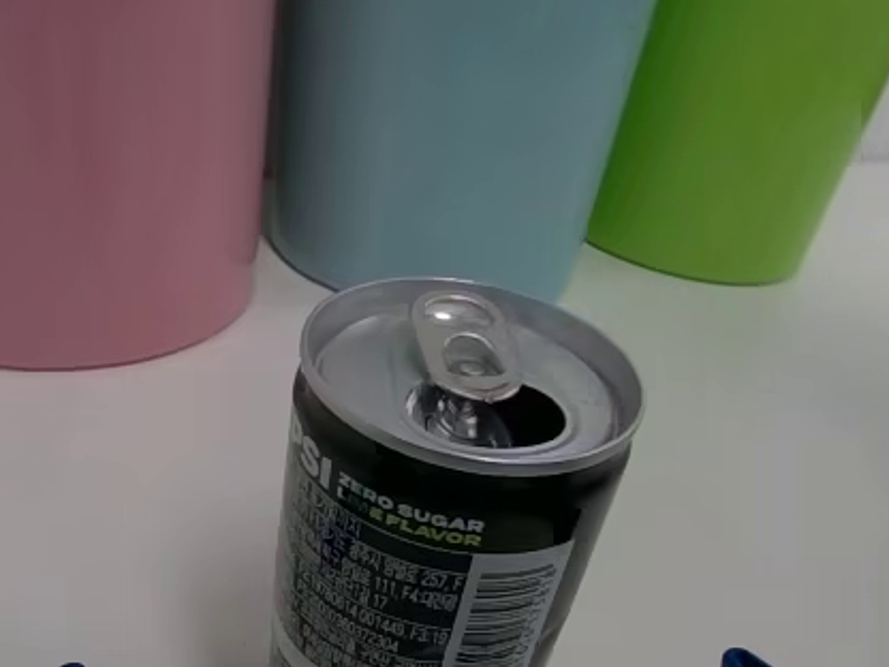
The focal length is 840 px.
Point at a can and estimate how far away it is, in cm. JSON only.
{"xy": [443, 490], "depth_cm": 10.9}
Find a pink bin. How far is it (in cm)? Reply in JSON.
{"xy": [90, 1], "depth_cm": 22.6}
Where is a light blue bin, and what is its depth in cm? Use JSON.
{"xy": [469, 1], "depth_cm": 28.8}
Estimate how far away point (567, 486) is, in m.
0.112
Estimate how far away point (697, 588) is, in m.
0.247
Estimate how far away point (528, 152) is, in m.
0.326
